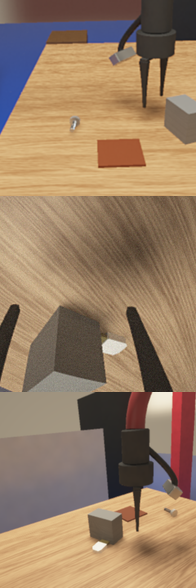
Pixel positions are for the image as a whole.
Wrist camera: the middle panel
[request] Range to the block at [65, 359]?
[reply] 0.121 m
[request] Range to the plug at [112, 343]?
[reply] 0.188 m
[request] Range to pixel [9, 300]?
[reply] 0.151 m
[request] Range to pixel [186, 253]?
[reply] 0.139 m
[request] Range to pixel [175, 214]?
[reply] 0.117 m
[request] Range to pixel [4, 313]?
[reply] 0.160 m
